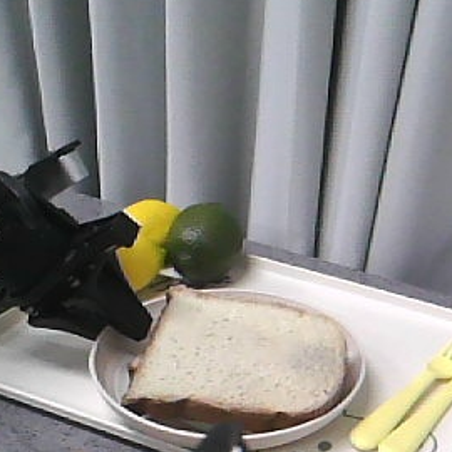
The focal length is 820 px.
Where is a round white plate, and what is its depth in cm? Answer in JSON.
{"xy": [114, 352], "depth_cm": 59.9}
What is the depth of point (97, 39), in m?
0.828
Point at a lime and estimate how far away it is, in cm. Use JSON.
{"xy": [205, 245], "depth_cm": 70.7}
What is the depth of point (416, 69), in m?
0.702
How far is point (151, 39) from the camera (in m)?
0.838
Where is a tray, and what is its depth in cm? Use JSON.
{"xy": [14, 360], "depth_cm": 61.6}
